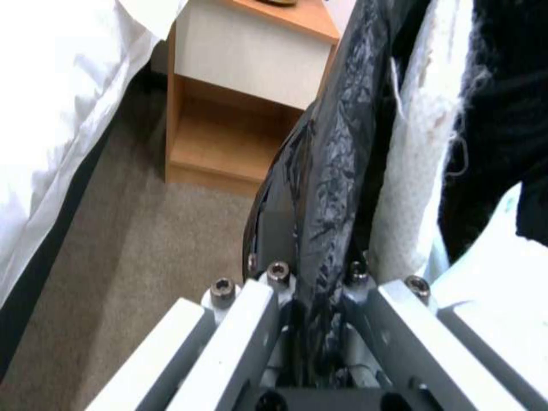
Q1. Could you work out the distance between pixel (241, 45) and pixel (146, 132) in centimeters?
A1. Measured point to point, pixel (241, 45) and pixel (146, 132) are 45 centimeters apart.

Q2. Could you work out the distance between pixel (92, 56) and pixel (154, 273) in centimeters?
A2. Measured point to point, pixel (92, 56) and pixel (154, 273) are 43 centimeters apart.

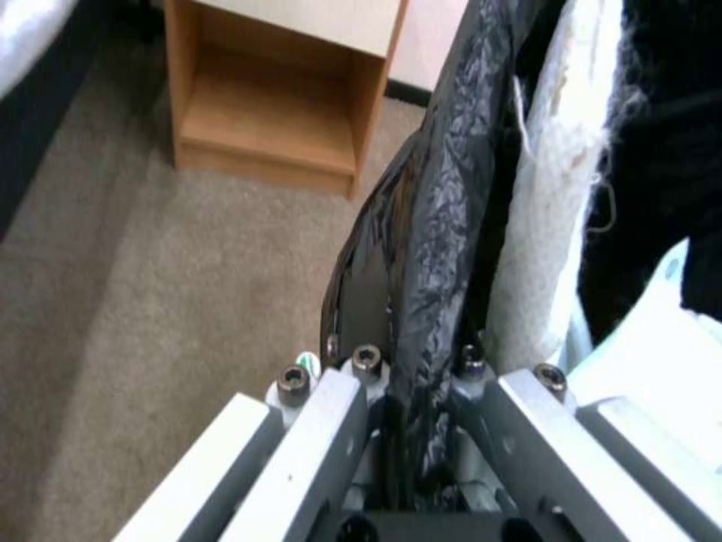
Q3. Could you work out the distance between pixel (45, 293) and pixel (353, 95) in centimeters?
A3. Measured point to point, pixel (45, 293) and pixel (353, 95) are 66 centimeters apart.

Q4. Could you work out the distance between pixel (241, 200) and pixel (145, 120) in centimeters?
A4. Measured point to point, pixel (241, 200) and pixel (145, 120) are 25 centimeters apart.

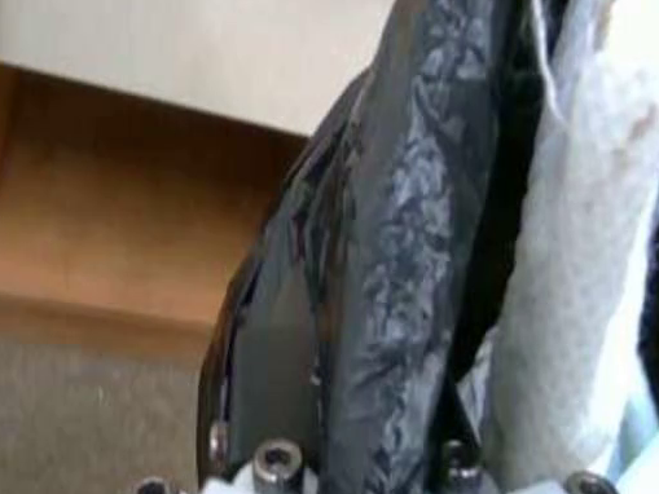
Q5. Could you work out the distance between pixel (194, 43) and pixel (180, 308) in centimeters?
A5. Measured point to point, pixel (194, 43) and pixel (180, 308) are 25 centimeters apart.

Q6. Could you work out the distance between pixel (200, 316) and pixel (20, 386) in centimeters?
A6. Measured point to point, pixel (200, 316) and pixel (20, 386) are 20 centimeters apart.

